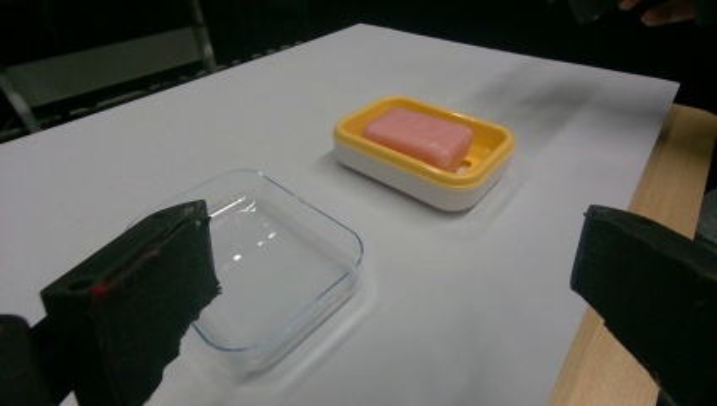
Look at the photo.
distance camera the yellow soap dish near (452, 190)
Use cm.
24.9 centimetres
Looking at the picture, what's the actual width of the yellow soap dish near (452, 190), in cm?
13.3 centimetres
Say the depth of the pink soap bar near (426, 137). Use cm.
27.4 centimetres
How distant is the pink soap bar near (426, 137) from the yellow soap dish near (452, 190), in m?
0.049 metres
